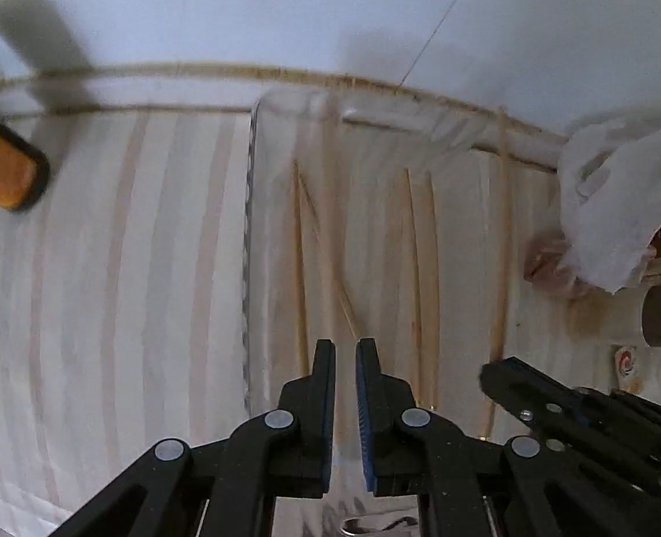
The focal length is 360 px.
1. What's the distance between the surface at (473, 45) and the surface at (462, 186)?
4.8in.
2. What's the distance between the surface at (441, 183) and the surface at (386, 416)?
9.2in.
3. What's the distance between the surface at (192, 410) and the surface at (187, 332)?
2.2in.
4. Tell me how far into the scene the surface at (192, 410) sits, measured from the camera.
8.8in.
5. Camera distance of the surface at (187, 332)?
9.0in.
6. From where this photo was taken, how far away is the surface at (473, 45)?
7.3in.
